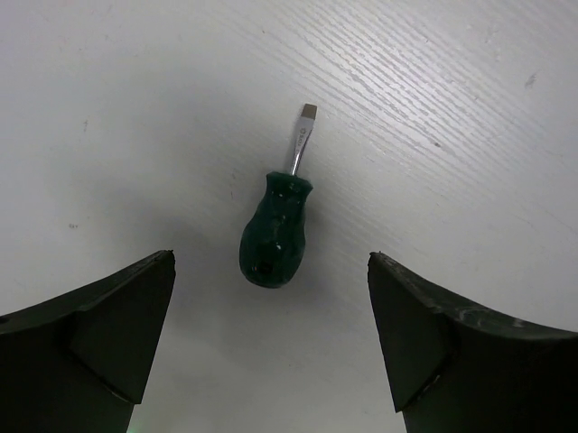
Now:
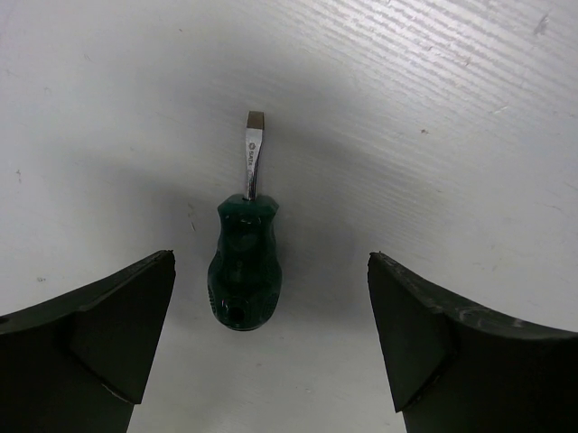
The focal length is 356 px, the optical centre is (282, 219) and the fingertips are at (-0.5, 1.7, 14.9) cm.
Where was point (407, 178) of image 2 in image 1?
[418, 180]
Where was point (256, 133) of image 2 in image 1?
[307, 122]
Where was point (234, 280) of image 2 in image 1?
[269, 238]
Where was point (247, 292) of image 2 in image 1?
[278, 250]
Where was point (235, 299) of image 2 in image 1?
[266, 254]
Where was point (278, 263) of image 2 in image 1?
[304, 235]
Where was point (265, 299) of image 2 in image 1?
[291, 261]
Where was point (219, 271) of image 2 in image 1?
[256, 229]
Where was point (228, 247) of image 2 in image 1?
[269, 209]
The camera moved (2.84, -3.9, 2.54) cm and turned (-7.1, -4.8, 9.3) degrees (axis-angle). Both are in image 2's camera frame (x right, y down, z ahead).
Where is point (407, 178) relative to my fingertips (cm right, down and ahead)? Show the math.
Match in image 1: (418, 180)
Lens distortion: small
Without the rotation = (418, 180) rotated by (7.1, 4.8, -9.3) degrees = (445, 107)
Disparity in y = 107 - 178 = -71 px
Pixels from centre = 107 - 219 = -112 px
Depth = (focal length * move down - pixels from centre * move ahead) / disparity = (356 * (-3.9) - (-112) * 2.54) / (-71) = (-1388.4 - (-284.48)) / (-71) = -1103.92 / (-71) = 15.5 cm
Right of the camera = (x - centre x) * depth / focal length = (407 - 282) * 15.5 / 356 = 5.4 cm
Down from the camera = (y - centre y) * depth / focal length = (178 - 219) * 15.5 / 356 = -1.8 cm
Offset = (right, down, depth) - fingertips = (5.4, -1.8, 15.5) - (-0.5, 1.7, 14.9) = (5.9, -3.5, 0.6) cm
Is that point where the fingertips would close? no
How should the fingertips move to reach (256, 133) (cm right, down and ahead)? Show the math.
Match in image 1: (307, 122)
Lens distortion: small
Without the rotation = (307, 122) rotated by (7.1, 4.8, -9.3) degrees = (318, 66)
Disparity in y = 66 - 133 = -67 px
Pixels from centre = 66 - 219 = -153 px
Depth = (focal length * move down - pixels from centre * move ahead) / disparity = (356 * (-3.9) - (-153) * 2.54) / (-67) = (-1388.4 - (-388.62)) / (-67) = -999.78 / (-67) = 14.9 cm
Right of the camera = (x - centre x) * depth / focal length = (256 - 282) * 14.9 / 356 = -1.1 cm
Down from the camera = (y - centre y) * depth / focal length = (133 - 219) * 14.9 / 356 = -3.6 cm
Offset = (right, down, depth) - fingertips = (-1.1, -3.6, 14.9) - (-0.5, 1.7, 14.9) = (-0.6, -5.3, 0.0) cm
Is that point where the fingertips would close? no
